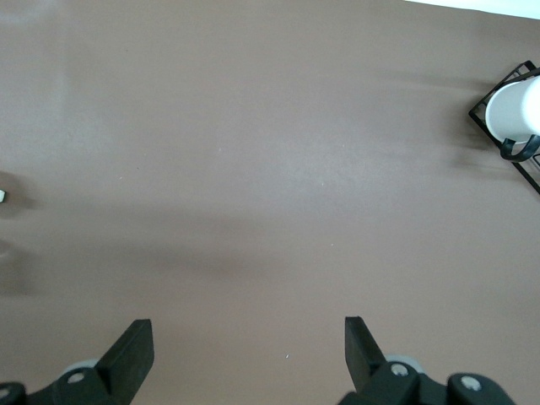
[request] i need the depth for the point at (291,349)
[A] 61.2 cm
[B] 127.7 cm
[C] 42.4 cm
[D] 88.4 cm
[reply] A
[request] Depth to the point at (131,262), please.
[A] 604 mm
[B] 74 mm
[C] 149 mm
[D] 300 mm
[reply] A
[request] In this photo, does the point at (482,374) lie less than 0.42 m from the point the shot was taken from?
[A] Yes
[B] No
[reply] B
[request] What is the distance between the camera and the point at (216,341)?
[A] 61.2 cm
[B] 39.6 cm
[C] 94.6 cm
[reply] A
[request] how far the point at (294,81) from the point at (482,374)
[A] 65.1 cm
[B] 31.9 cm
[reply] A
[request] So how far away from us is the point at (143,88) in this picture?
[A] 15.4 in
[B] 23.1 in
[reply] B
